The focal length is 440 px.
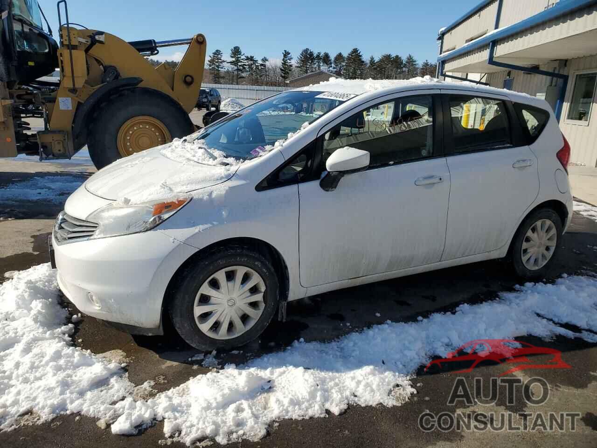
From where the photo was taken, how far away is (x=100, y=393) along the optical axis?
98.9 inches

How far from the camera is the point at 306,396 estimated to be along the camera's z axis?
2.51 m

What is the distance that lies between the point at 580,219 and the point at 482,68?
1325cm

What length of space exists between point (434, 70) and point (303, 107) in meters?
60.7

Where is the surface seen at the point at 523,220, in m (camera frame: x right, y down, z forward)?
(2.03, -0.03, 3.97)

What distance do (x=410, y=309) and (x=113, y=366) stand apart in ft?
7.43

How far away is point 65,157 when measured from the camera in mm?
7039

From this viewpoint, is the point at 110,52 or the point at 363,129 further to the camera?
the point at 110,52

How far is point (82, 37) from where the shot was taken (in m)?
6.93

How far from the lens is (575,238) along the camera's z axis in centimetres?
571

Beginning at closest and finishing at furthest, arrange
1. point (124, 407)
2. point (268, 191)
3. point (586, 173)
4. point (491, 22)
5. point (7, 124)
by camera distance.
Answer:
point (124, 407) → point (268, 191) → point (7, 124) → point (586, 173) → point (491, 22)

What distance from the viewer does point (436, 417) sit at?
8.04ft

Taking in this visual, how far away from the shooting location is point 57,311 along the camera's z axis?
3.36 m

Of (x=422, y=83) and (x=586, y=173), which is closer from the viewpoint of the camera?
(x=422, y=83)

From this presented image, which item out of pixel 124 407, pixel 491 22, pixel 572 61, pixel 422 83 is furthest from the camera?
pixel 491 22

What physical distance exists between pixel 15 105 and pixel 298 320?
6.25 metres

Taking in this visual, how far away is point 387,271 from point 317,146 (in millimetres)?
1124

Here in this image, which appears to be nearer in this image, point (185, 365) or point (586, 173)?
point (185, 365)

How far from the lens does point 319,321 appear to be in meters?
3.39

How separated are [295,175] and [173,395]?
5.16 ft

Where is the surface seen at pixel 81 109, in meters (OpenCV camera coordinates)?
(-3.29, -1.74, 6.68)

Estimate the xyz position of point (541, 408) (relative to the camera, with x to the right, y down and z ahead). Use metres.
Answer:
(1.40, 1.07, 2.54)

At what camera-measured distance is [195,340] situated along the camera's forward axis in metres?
2.84
